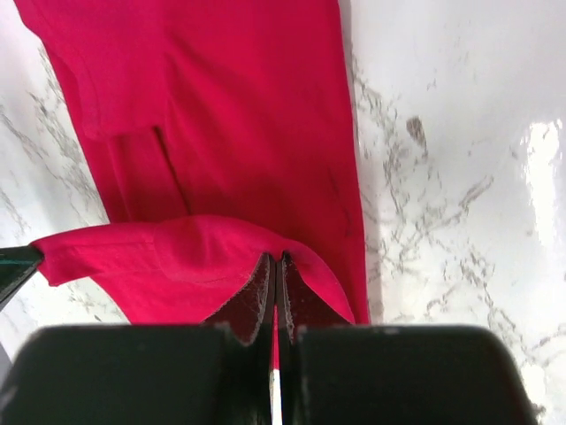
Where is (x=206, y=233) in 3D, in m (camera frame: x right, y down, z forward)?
(-0.040, 0.011, 0.183)

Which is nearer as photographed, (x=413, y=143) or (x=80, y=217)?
(x=413, y=143)

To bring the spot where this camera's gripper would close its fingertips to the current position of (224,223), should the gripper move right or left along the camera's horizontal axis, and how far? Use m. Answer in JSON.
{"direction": "left", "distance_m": 0.027}

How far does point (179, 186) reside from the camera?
0.764 feet

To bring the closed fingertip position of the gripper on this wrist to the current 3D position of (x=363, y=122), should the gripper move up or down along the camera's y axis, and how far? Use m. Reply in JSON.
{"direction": "up", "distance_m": 0.066}

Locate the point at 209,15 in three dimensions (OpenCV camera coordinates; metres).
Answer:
(-0.038, -0.103, 0.178)

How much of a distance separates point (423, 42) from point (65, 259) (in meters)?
0.254

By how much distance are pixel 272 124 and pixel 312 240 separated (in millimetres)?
69

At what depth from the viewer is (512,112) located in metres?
0.142

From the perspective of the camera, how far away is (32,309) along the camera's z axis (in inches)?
18.53

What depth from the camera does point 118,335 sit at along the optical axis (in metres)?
0.034

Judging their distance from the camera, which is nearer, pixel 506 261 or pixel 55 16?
pixel 506 261

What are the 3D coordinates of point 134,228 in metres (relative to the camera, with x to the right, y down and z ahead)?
(-0.094, 0.010, 0.222)

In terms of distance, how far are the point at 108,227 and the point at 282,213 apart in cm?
11.9

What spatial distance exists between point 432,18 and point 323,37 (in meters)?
0.047

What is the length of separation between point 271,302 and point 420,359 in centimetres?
6.7

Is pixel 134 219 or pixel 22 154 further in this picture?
pixel 22 154

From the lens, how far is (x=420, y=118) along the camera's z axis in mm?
159

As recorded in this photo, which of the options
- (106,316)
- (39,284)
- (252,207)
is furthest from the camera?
(39,284)

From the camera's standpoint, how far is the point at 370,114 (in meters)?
0.169

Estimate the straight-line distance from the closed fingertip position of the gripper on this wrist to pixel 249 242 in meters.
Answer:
0.020

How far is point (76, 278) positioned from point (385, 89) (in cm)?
23.7

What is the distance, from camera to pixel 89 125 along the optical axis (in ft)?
0.787

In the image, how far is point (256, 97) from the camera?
185 mm

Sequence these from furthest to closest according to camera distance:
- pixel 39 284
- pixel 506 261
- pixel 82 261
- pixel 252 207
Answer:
pixel 39 284, pixel 82 261, pixel 252 207, pixel 506 261

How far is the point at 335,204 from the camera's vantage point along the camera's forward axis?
7.43 inches

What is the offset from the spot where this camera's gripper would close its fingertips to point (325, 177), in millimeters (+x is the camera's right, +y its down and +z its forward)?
(25, -40, 36)
